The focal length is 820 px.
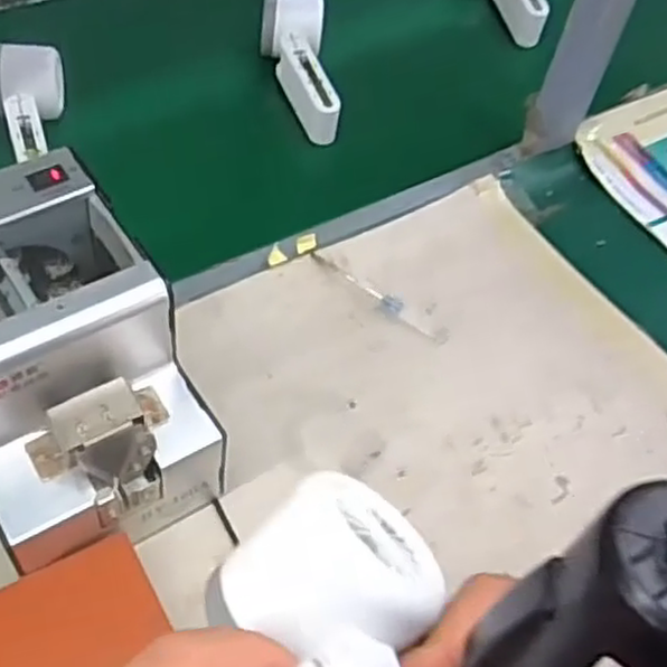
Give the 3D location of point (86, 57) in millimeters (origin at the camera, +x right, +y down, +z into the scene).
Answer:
(-227, -252, 740)

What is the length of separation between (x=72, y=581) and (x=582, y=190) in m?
0.528

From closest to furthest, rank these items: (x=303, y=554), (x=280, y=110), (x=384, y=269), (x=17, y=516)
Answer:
(x=303, y=554) → (x=17, y=516) → (x=384, y=269) → (x=280, y=110)

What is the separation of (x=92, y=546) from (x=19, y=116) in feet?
1.245

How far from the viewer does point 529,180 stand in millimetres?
723

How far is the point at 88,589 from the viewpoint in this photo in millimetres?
422

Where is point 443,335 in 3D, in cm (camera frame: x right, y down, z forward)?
(8.0, 0.2, 60.8)

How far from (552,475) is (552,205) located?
26.3 cm

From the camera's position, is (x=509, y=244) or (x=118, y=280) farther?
(x=509, y=244)

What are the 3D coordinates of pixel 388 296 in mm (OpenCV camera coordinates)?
(40, -27, 614)

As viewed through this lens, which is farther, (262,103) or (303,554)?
(262,103)

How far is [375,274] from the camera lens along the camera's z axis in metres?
0.631

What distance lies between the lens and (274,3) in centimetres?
77.2

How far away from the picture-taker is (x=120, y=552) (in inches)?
17.06

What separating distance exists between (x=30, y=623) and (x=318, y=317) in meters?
0.292

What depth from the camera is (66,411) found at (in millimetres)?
402

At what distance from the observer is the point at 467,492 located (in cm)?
52.4

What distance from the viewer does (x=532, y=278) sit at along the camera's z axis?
65.0cm

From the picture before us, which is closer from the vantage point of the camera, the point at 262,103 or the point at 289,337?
the point at 289,337

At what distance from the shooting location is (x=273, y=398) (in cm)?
54.2

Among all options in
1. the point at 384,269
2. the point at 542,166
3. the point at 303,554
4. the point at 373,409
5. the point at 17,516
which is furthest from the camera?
the point at 542,166

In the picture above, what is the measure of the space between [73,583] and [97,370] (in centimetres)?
11.4
